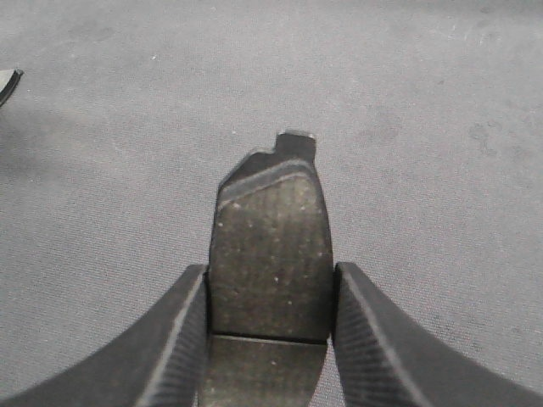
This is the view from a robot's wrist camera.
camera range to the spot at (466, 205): 424 mm
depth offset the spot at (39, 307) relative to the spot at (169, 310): 319 mm
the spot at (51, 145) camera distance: 514 mm
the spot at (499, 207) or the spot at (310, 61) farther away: the spot at (310, 61)
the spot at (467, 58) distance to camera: 530 mm
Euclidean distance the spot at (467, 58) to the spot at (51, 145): 524 mm
